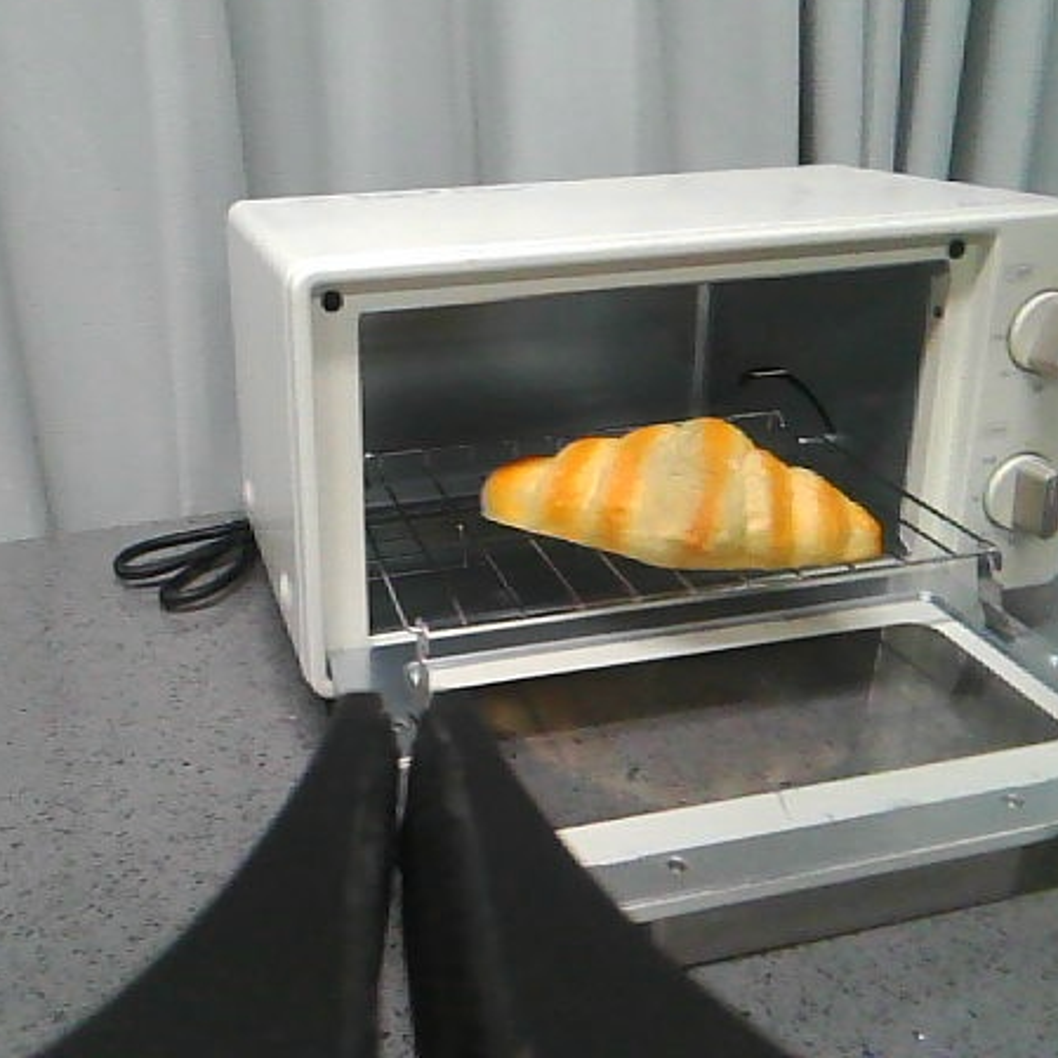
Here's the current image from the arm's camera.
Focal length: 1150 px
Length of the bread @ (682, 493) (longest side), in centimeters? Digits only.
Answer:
14.3
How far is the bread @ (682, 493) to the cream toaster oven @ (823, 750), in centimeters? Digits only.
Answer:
12.0
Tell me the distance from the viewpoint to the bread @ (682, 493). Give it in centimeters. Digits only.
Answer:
44.4
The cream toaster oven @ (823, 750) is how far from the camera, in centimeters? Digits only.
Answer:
46.1
